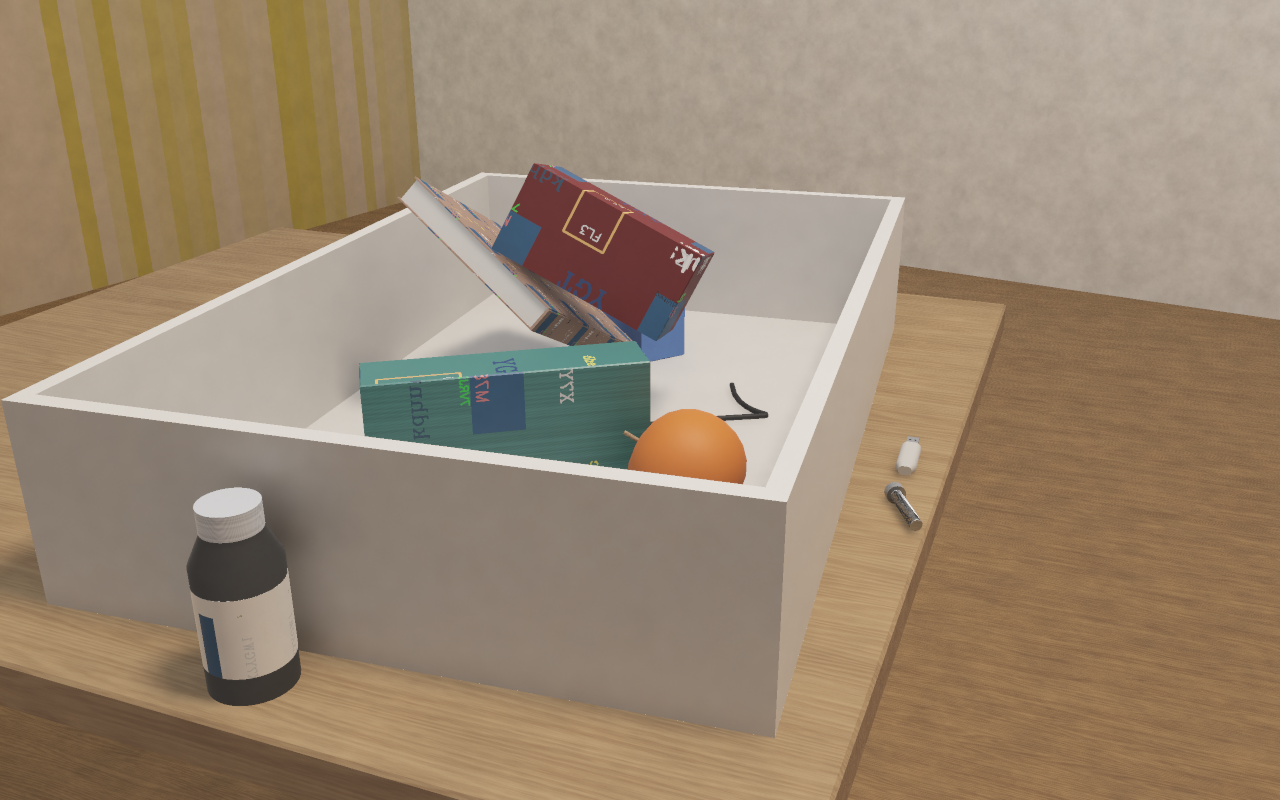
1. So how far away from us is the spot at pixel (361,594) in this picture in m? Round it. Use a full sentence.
The camera sees the spot at pixel (361,594) at a depth of 0.57 m.
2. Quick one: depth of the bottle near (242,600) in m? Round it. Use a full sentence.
From where the picture was taken, the bottle near (242,600) is about 0.53 m away.
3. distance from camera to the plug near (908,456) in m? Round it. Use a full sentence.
The range from the camera to the plug near (908,456) is 0.78 m.
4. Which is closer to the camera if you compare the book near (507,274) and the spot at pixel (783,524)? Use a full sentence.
Comparing the book near (507,274) and the spot at pixel (783,524), the smaller distance from the camera belongs to the spot at pixel (783,524).
